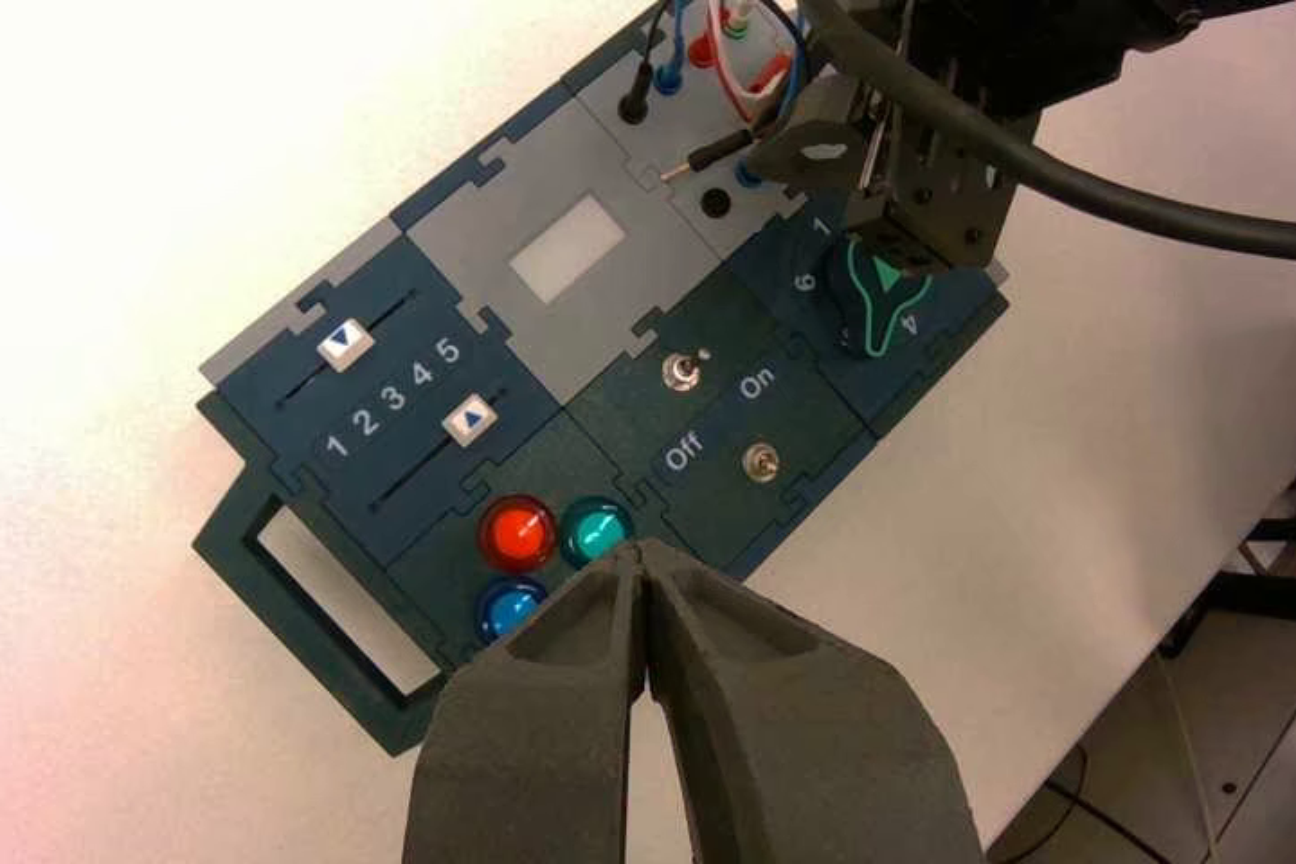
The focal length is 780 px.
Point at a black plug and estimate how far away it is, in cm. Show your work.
Location: (634, 103)
Endpoints: (630, 123), (639, 63)
Apparent size = sqrt((639 - 630)^2 + (123 - 63)^2) = 61 px
Real size ≈ 2.7 cm
Depth = focal length * real size / apparent size = 780 * 2.7 / 61 = 34.5 cm
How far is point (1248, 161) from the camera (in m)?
0.518
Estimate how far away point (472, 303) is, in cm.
33.2
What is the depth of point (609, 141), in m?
0.349
